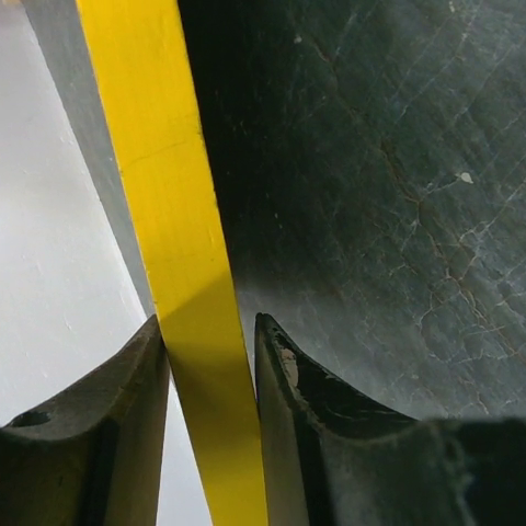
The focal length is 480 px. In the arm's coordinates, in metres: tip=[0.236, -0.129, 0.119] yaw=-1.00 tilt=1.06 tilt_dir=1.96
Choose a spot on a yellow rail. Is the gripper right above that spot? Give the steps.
Yellow rail: pixel (158, 143)
Going straight down, the gripper lands at: (445, 221)
Offset right in the image ~ -0.005 m
Offset up in the image ~ 0.063 m
Image right, in the arm's axes = (cos(yaw), sin(yaw)) = (cos(-1.00), sin(-1.00)) = (0.540, -0.841)
Image up, in the arm's axes = (-sin(yaw), cos(yaw)) = (0.841, 0.540)
Move = offset right * image right + offset up * image up = -0.005 * (0.540, -0.841) + 0.063 * (0.841, 0.540) = (0.050, 0.038) m
Target = tip + move = (0.236, -0.129) + (0.050, 0.038) = (0.286, -0.091) m
Length of the move = sqrt(0.050**2 + 0.038**2) = 0.063 m
Lined up (within 0.02 m)? 0.063 >= 0.02, so no
